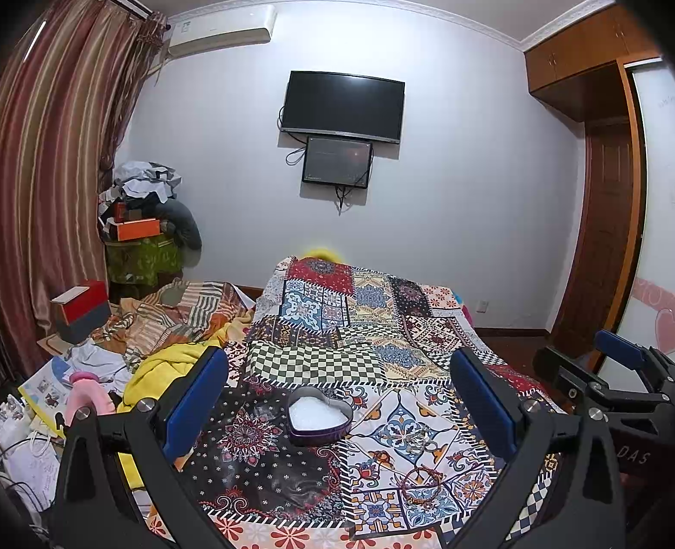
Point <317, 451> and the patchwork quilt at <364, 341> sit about 35.1 cm from each other.
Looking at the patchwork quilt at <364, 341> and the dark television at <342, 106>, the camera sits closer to the patchwork quilt.
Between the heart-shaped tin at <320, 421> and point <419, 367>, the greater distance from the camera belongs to point <419, 367>.
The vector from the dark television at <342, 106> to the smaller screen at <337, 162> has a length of 36.9 cm.
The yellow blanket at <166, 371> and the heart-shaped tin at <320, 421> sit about 34.3 cm from each other.
